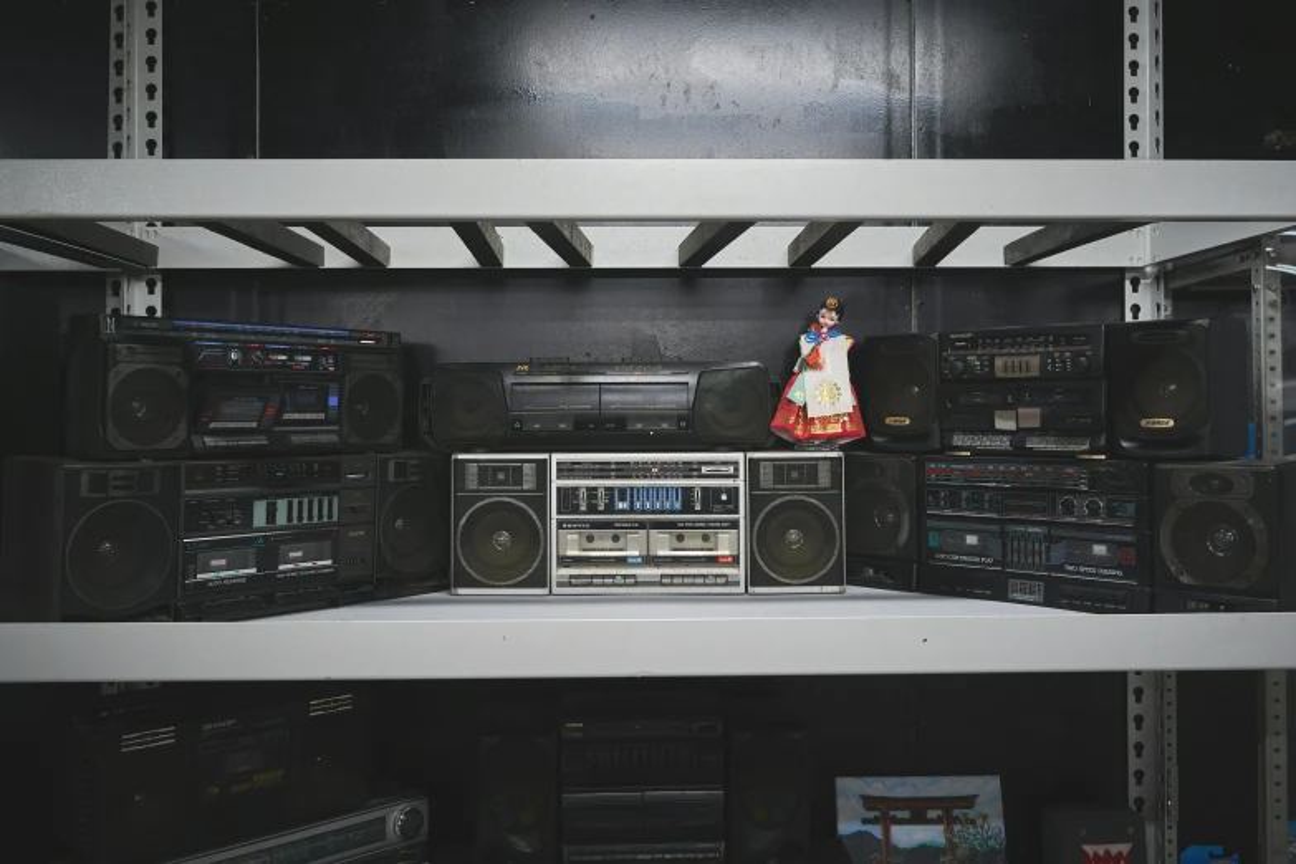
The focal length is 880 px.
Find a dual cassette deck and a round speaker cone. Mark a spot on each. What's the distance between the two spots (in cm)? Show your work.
Dual cassette deck: at (648, 523), depth: about 144.3 cm
Round speaker cone: at (118, 555), depth: about 125.4 cm
Offset in the image plane: about 75.6 cm
Depth offset = 144.3 - 125.4 = 18.9 cm
Distance = sqrt(offset in the image plane^2 + depth offset^2) = sqrt(75.6^2 + 18.9^2) = 77.9 cm
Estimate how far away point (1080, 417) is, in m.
1.353
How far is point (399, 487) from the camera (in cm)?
146.0
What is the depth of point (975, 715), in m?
1.702
